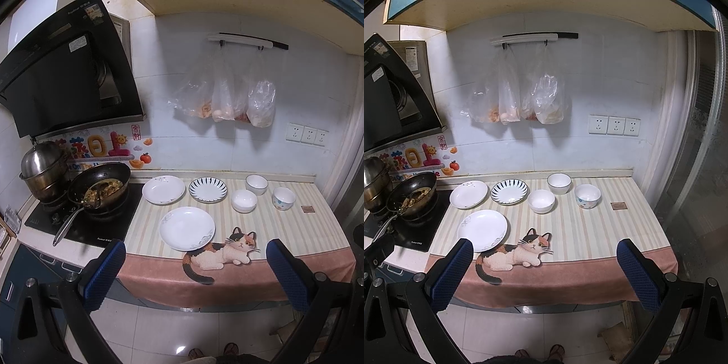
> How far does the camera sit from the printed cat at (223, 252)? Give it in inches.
Approx. 21.9 inches.
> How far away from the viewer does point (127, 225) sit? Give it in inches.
Approx. 26.8 inches.
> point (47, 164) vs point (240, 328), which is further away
Point (240, 328).
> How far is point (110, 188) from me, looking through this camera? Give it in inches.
Approx. 29.4 inches.
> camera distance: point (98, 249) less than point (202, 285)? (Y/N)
N.
